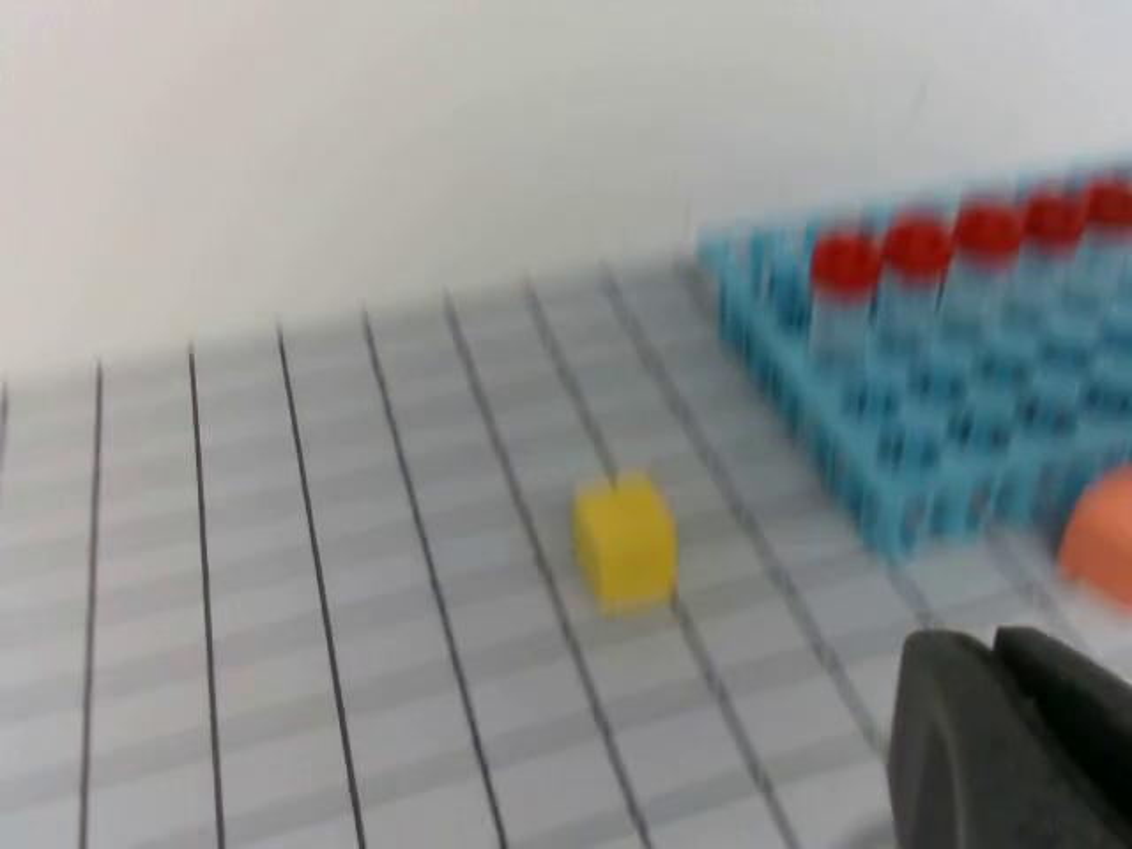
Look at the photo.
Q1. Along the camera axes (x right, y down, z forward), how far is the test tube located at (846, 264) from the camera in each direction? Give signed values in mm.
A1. [135, -84, 530]

